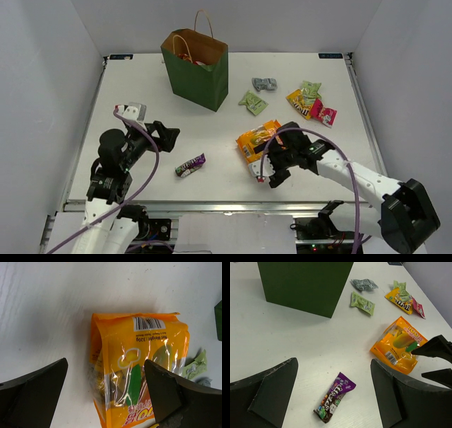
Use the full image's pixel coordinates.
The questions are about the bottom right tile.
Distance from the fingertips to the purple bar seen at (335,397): 22.4 centimeters.
